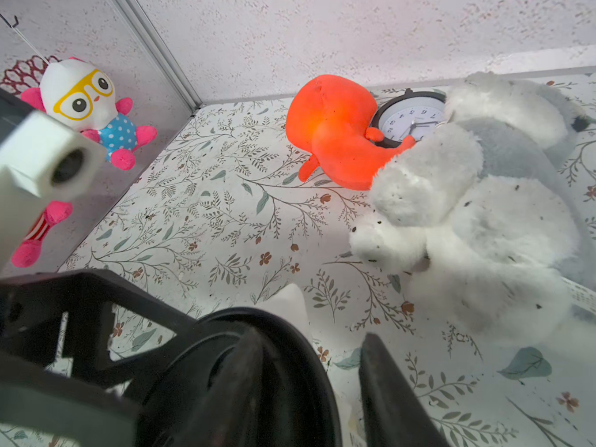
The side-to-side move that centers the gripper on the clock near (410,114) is 13.2 centimeters right.
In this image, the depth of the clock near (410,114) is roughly 40.5 centimeters.
